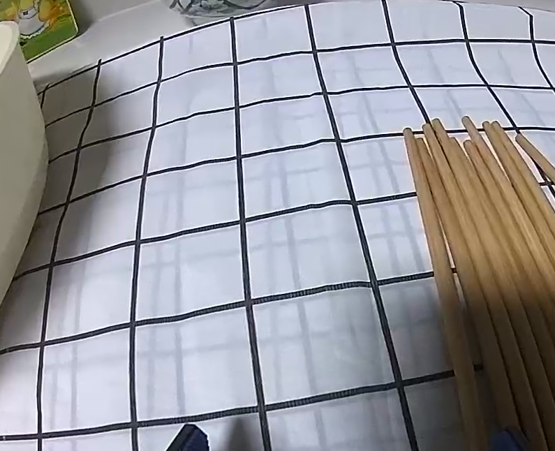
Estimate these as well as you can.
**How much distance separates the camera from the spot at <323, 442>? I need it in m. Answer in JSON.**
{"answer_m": 0.122}

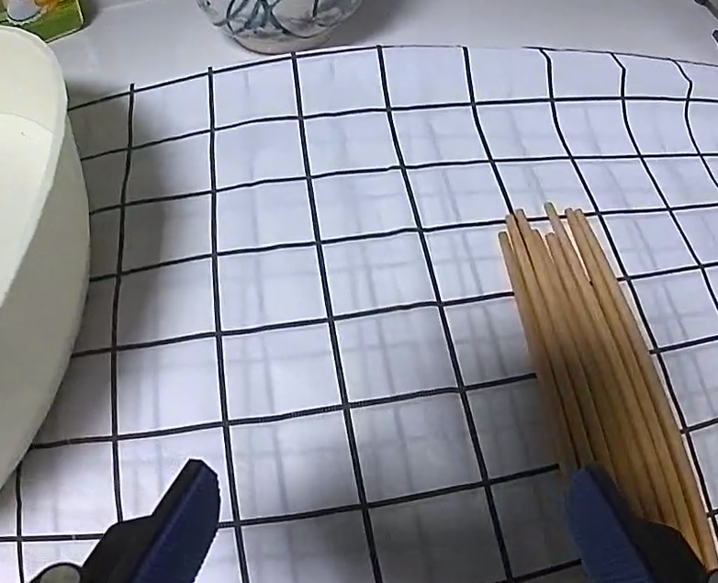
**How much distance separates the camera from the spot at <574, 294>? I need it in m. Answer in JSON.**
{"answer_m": 0.237}

